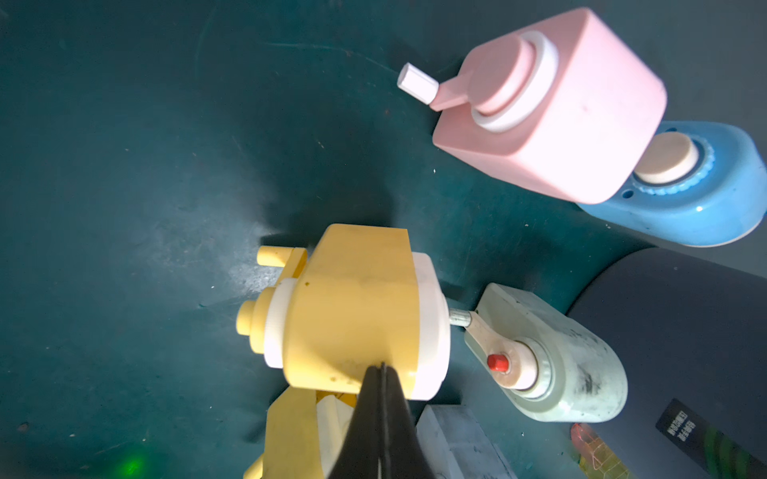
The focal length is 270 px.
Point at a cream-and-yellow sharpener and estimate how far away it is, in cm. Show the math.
Pixel: (352, 311)
Edges: (257, 299), (449, 318)
Size in the image = √((449 − 257)² + (318 − 299)²) = 193 px
Actual size ≈ 7.7 cm
Distance = focal length × actual size / size in the image = 270 × 7.7 / 193 = 10.8 cm
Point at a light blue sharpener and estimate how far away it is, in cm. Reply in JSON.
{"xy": [691, 196], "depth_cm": 14.6}
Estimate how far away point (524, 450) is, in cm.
34.4
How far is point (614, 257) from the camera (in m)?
0.266
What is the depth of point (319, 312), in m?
0.098
